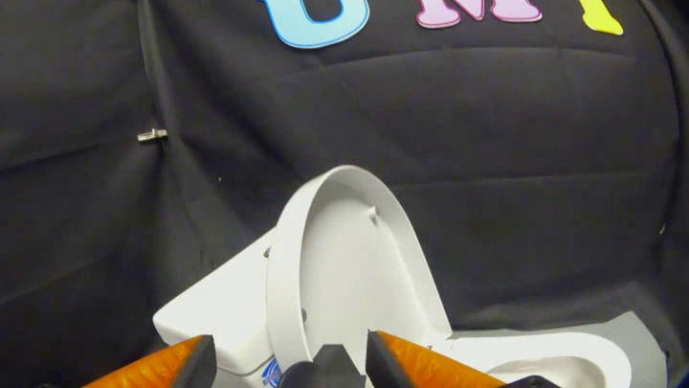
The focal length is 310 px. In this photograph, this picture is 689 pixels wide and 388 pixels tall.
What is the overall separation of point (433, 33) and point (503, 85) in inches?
9.27

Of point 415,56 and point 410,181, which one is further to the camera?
point 410,181

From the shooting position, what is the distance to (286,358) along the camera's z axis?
7.65 inches

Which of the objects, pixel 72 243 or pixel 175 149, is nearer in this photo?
pixel 72 243

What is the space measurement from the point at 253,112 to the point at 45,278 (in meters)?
0.910

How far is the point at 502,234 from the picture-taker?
2.732 ft

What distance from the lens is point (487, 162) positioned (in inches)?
30.89

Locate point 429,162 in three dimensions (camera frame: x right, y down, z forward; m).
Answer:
(0.231, -0.098, 0.829)

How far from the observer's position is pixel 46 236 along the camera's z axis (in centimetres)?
61.9

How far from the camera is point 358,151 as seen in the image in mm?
871

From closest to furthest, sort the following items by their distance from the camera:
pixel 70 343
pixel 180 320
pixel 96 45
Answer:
pixel 180 320 < pixel 70 343 < pixel 96 45

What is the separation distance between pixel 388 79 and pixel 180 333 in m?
0.786

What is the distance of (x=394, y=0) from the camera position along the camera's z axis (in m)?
0.701

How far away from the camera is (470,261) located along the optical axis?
0.887 metres

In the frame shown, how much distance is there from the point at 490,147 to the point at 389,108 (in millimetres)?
292

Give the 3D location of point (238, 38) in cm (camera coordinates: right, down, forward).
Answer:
(-31.0, -57.1, 84.2)

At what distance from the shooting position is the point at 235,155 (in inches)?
38.91

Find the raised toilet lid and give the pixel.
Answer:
[341, 263]
